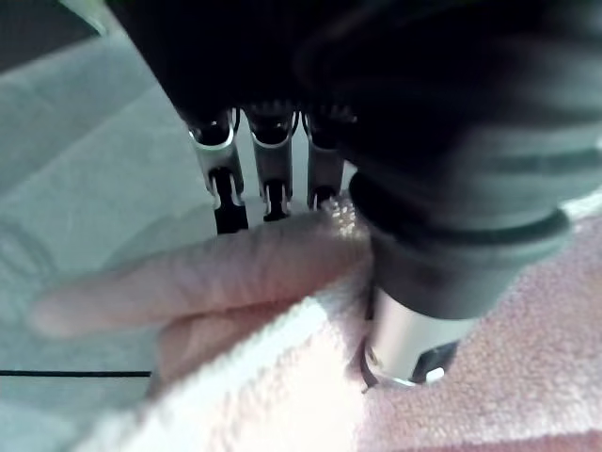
Checking: how far is point column 390, row 172 from my camera right now? Answer in a sentence. Looking through the camera, point column 390, row 172 is about 6.8 cm away.
What is the distance between the camera and point column 546, row 89? Answer in a sentence. In this image, the depth of point column 546, row 89 is roughly 4.7 cm.
Find out if point column 437, row 225 is farther than 20 cm from the camera
Answer yes or no. no
What distance separates point column 525, row 118 from the camera? Answer in a sentence. The camera is separated from point column 525, row 118 by 5.1 cm.
